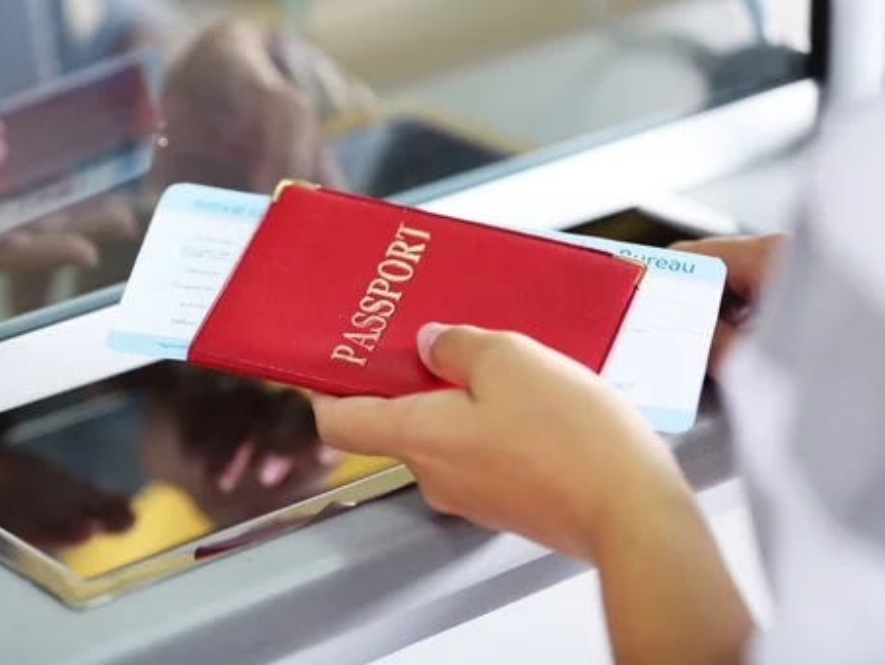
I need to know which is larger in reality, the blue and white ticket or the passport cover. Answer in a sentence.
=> It'd be the blue and white ticket.
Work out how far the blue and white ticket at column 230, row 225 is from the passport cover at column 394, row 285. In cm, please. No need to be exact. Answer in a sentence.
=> I'd say 6 cm.
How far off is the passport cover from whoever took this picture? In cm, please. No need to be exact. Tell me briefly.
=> Maybe 75 cm.
